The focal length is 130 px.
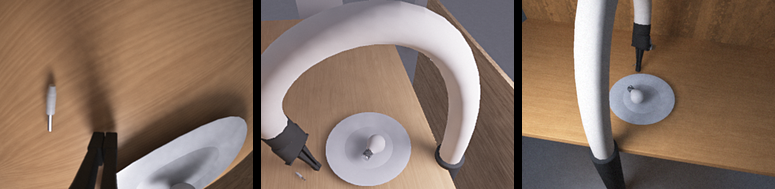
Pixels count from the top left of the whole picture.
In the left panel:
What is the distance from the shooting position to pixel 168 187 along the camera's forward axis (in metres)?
0.183

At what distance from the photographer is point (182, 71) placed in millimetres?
94

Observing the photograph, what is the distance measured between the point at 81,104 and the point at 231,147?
0.766 feet

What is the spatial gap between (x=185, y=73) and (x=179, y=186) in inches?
7.10

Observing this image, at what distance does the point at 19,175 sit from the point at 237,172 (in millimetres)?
822

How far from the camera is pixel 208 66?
0.316ft

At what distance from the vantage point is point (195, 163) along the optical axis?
161 millimetres

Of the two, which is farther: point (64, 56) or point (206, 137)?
point (206, 137)

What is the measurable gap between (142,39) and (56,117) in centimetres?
8.5

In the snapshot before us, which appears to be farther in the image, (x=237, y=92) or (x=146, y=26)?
(x=237, y=92)

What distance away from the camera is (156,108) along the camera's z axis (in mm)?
104

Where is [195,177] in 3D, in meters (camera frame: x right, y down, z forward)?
(0.132, 0.157, 0.192)

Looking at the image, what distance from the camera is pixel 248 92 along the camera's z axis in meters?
0.126

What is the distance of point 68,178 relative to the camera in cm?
13.1

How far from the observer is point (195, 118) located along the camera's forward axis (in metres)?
0.119

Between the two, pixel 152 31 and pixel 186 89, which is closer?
pixel 152 31

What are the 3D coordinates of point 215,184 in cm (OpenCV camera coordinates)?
(44.4, 44.3, 43.8)
